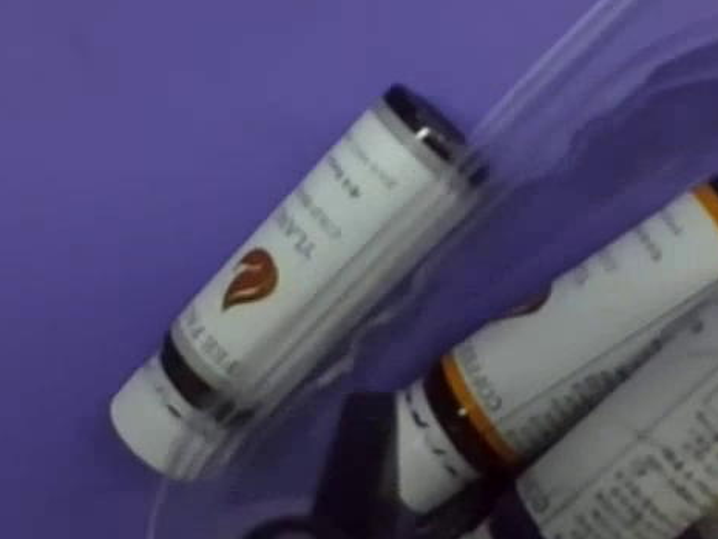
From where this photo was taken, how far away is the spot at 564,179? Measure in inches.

~8.1 in.

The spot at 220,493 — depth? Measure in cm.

~22.3 cm.

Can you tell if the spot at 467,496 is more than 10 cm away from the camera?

Yes.

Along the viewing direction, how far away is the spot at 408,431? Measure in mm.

~194 mm.

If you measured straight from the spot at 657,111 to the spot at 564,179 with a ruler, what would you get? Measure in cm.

~2.1 cm.

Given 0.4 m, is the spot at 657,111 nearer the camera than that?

Yes.

